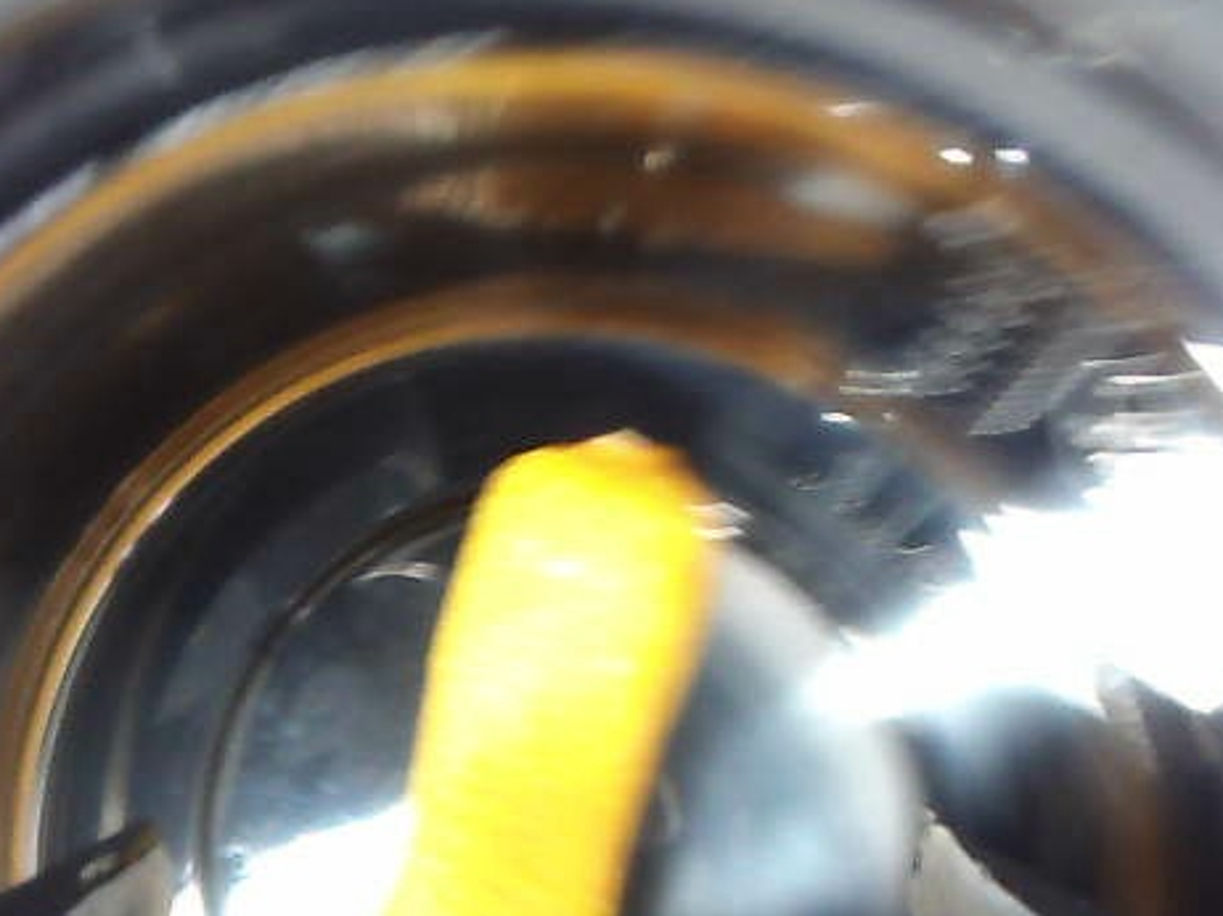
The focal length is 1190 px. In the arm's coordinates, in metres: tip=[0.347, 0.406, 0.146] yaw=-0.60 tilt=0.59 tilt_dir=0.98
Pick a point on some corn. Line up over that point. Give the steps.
Corn: at (517, 867)
Spot straight below the gripper: (540, 858)
Error right in the picture ≈ -0.003 m
Error up in the picture ≈ -0.001 m
Picture right, in the arm's axes = (cos(yaw), sin(yaw)) = (cos(-0.60), sin(-0.60)) = (0.825, -0.565)
Picture up, in the arm's axes = (-sin(yaw), cos(yaw)) = (0.565, 0.825)
Move = error right × picture right + error up × picture up = -0.003 × (0.825, -0.565) + (-0.001) × (0.565, 0.825) = (-0.003, 0.001) m
Goal = tip + move = (0.347, 0.406) + (-0.003, 0.001) = (0.344, 0.407) m
Length of the move = √((-0.003)² + 0.001²) = 0.003 m
Lined up before the move (within 0.02 m)? 0.003 < 0.02, so yes
